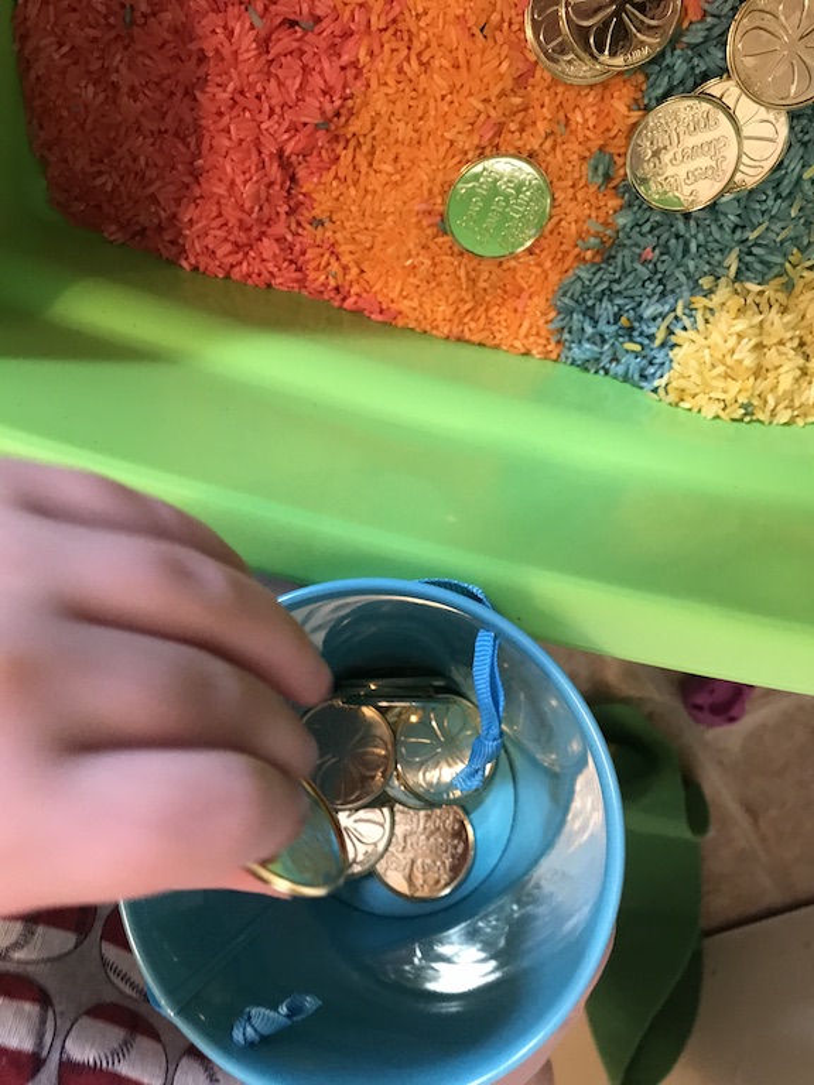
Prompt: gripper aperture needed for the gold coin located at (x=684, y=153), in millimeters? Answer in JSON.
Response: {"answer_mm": 36}

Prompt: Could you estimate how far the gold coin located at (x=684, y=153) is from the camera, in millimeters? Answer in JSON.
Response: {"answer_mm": 426}

